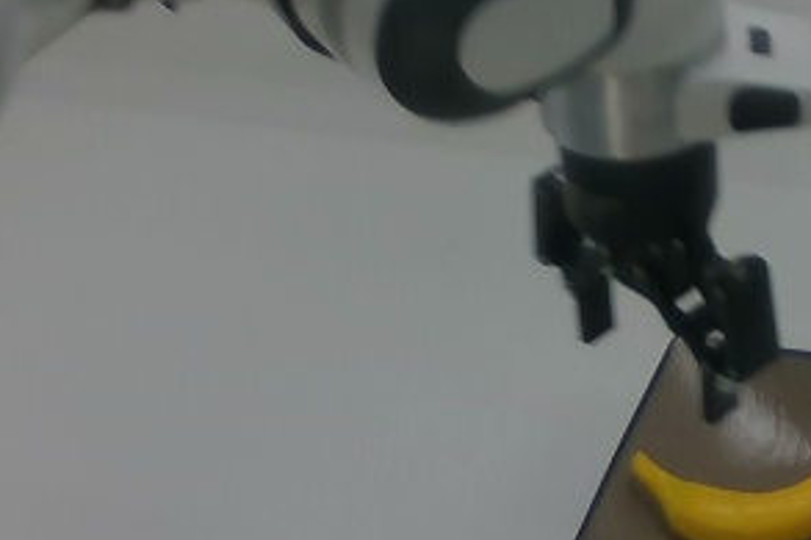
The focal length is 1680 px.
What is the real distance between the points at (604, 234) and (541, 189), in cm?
7.9
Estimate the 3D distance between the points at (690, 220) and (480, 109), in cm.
15.3
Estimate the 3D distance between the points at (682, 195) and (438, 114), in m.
0.150
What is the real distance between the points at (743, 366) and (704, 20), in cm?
17.2
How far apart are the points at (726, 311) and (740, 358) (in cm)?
2.6
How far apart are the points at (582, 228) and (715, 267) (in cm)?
6.4
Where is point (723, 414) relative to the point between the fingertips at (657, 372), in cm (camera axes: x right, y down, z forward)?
3.0, 1.7, -4.3
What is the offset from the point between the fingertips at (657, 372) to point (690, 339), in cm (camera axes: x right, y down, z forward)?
1.1, -2.1, -6.5
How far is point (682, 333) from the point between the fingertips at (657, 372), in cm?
7.5
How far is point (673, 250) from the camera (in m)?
0.786
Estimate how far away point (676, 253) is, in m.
0.785
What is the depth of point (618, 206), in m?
0.763
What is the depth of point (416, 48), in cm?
63.2
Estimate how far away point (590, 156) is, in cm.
76.2
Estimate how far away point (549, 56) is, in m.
0.654
